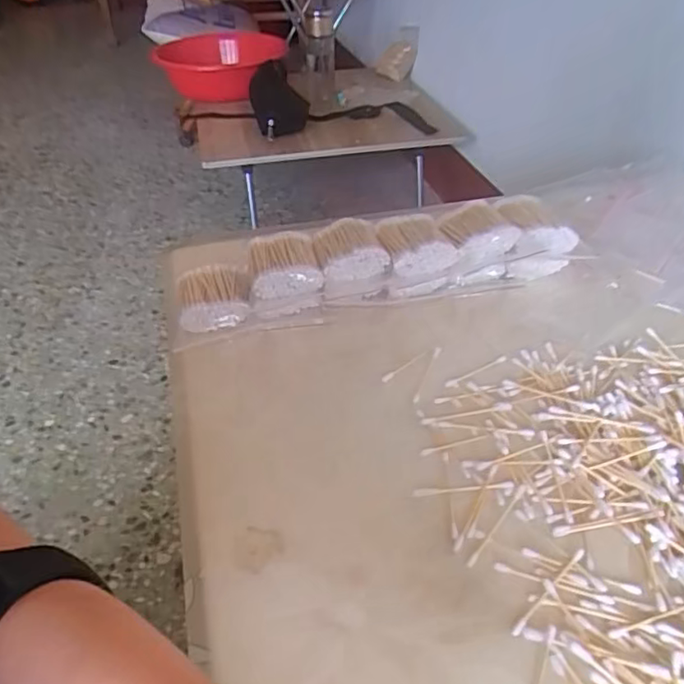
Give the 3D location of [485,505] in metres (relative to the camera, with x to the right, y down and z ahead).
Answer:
(0.094, 0.107, 0.392)

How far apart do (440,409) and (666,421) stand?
0.161 metres

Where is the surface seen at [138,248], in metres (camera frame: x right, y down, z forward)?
(-0.501, -0.230, 1.463)

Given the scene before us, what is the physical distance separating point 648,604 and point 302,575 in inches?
7.91

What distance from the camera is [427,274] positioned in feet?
1.803

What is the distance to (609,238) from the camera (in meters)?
0.617

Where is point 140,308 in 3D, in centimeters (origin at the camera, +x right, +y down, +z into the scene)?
(-42.9, -7.1, 126.4)

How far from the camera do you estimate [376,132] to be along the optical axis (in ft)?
4.628

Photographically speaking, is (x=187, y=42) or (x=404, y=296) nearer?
(x=404, y=296)

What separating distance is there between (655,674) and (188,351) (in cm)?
38.7

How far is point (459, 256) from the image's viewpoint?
1.794 ft

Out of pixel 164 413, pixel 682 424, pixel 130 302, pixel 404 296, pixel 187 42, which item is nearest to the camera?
pixel 682 424

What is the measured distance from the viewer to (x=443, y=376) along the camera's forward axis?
0.483 m

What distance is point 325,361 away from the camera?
1.660ft

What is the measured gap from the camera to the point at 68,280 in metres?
1.356

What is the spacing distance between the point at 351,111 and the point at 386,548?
1.298 m

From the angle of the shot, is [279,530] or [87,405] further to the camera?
[87,405]

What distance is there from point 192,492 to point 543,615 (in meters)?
0.234

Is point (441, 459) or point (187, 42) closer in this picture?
point (441, 459)

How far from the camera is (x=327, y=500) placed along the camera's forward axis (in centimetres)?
40.6

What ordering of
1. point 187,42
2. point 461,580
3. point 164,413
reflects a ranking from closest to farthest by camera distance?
point 461,580 < point 164,413 < point 187,42

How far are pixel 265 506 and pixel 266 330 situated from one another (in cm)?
17.4

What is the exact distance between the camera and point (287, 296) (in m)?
0.532
